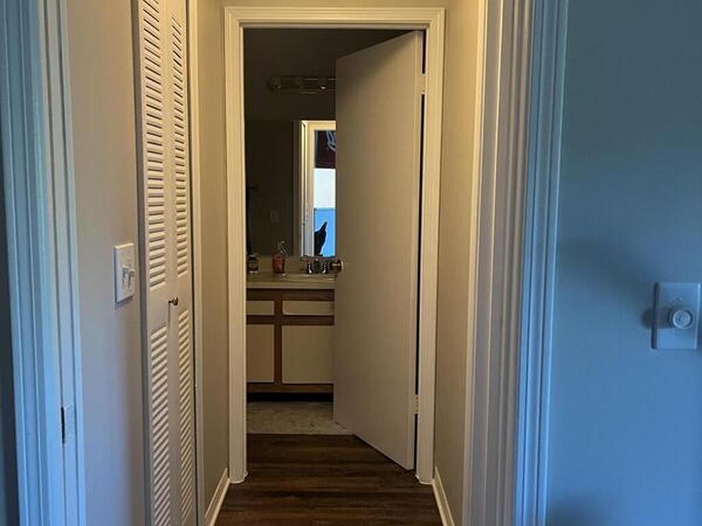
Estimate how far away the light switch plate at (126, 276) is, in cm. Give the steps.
Edge pixels: (124, 243), (126, 300)
Physical size ≈ 13.0 cm
Size in pixels = √((126 - 124)² + (300 - 243)²) = 57 px
Focal length ≈ 530 px
Depth = focal length × physical size / size in pixels = 530 × 13.0 / 57 = 120.9 cm
